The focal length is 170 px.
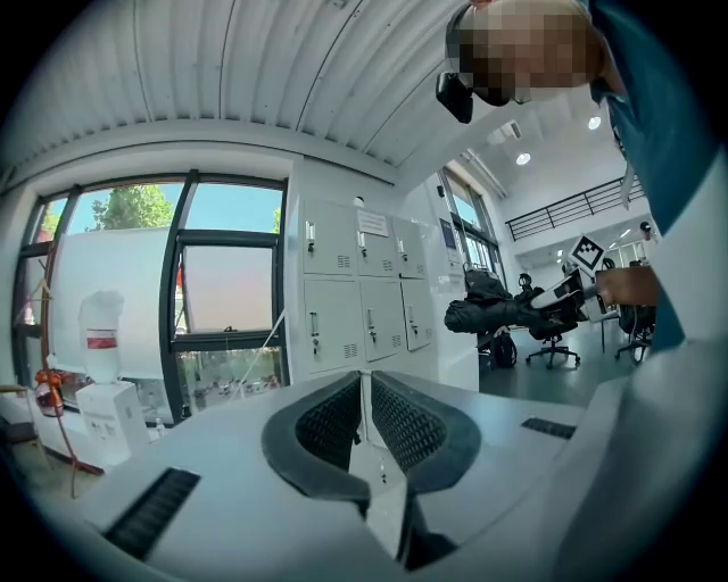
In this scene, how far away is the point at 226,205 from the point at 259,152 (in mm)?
589

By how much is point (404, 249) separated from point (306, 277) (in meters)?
0.710

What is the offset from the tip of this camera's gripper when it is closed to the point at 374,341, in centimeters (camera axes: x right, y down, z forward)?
(5.2, 23.9, 80.7)

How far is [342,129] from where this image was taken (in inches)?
54.83

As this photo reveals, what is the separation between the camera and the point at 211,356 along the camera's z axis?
1.057 metres

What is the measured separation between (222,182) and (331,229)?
1.510m

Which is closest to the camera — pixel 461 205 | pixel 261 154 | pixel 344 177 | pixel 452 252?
pixel 261 154

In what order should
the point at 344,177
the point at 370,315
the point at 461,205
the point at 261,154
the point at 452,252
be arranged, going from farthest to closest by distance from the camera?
the point at 461,205, the point at 452,252, the point at 344,177, the point at 261,154, the point at 370,315

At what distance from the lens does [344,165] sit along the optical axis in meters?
1.632

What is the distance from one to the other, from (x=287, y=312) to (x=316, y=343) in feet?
1.626

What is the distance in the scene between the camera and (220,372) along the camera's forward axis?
1.066 metres

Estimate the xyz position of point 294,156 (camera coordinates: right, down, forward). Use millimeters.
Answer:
(-682, -1297, 1367)

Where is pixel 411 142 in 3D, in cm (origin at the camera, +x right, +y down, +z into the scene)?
(55.5, -171.4, 161.6)

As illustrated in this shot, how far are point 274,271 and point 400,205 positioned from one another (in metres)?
1.687

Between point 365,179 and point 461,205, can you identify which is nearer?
point 365,179

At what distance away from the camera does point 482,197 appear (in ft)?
17.068

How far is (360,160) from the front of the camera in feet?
5.566

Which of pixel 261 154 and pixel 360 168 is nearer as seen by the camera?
pixel 261 154

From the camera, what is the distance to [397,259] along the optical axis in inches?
43.98

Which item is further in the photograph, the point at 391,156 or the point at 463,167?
the point at 463,167

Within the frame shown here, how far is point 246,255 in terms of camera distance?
4.472 feet

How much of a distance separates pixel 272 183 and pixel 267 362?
177.0 centimetres

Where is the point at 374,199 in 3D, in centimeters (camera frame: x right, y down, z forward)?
(12.5, -102.0, 182.9)

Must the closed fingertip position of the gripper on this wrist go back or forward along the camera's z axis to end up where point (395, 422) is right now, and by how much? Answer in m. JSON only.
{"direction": "back", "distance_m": 0.032}

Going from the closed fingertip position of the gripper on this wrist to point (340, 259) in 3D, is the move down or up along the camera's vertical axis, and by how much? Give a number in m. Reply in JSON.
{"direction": "up", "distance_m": 0.207}

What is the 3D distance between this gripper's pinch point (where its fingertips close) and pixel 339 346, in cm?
75.0

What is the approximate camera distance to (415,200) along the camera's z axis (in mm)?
2249
